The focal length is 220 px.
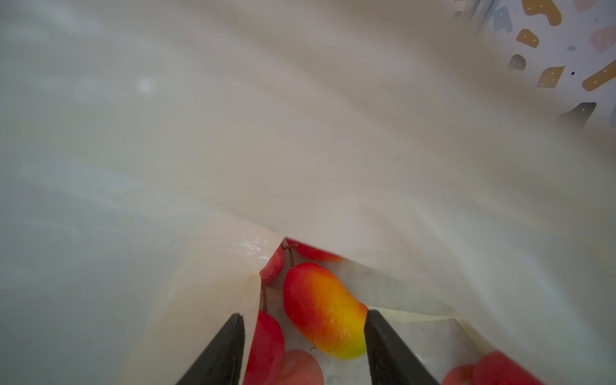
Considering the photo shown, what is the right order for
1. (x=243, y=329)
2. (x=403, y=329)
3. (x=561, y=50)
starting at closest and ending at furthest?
(x=243, y=329), (x=403, y=329), (x=561, y=50)

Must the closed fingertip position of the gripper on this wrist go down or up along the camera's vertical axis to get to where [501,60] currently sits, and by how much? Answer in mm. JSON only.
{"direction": "up", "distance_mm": 265}

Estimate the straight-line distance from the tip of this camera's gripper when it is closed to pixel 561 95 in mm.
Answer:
465

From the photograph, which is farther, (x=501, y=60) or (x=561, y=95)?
(x=501, y=60)

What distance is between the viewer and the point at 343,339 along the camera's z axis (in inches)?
6.59

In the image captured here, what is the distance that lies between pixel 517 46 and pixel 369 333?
0.47 m

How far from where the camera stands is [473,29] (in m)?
0.38

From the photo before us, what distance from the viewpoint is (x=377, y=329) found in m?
0.08

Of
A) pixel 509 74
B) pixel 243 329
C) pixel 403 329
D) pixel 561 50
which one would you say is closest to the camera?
pixel 243 329

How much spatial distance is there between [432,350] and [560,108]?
38.0 cm

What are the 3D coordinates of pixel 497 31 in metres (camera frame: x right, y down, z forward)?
(0.312, -0.256, 0.349)

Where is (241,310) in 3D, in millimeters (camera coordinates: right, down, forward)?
(-53, 87, 183)

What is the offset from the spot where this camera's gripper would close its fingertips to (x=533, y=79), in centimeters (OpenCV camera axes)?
(34.7, -22.3, 23.2)

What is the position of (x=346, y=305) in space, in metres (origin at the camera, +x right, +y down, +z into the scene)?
(0.034, 0.081, 0.177)

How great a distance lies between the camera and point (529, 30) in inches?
12.51

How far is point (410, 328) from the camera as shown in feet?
0.61

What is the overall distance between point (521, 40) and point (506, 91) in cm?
6.5

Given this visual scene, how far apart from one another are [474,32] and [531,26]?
0.259 feet

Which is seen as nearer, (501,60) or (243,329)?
(243,329)

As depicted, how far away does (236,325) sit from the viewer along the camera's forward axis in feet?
0.28

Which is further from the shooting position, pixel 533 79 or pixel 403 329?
pixel 533 79

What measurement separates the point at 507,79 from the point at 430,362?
1.379ft

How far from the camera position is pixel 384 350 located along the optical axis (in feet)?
0.24

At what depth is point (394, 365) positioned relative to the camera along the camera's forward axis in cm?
6.6

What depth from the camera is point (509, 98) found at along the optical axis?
34.8cm

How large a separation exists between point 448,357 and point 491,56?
0.44 m

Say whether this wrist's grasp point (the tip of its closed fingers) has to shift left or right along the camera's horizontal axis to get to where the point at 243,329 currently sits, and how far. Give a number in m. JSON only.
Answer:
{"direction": "left", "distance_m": 0.026}
